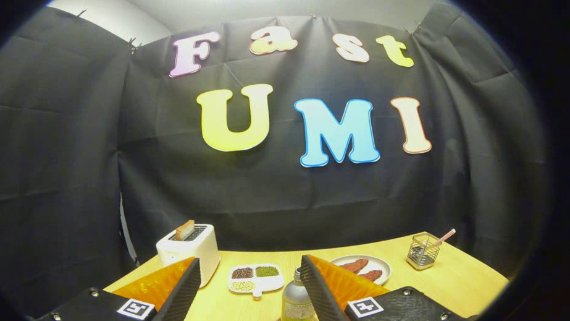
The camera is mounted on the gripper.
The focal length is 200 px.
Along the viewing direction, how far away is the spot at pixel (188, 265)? 11.1 cm
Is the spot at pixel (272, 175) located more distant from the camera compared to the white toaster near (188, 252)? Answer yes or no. yes
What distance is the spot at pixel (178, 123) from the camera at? 74.8 cm
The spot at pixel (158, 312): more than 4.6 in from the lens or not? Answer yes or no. no
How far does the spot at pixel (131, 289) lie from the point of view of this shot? 6.3 cm
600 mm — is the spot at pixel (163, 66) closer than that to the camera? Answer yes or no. no
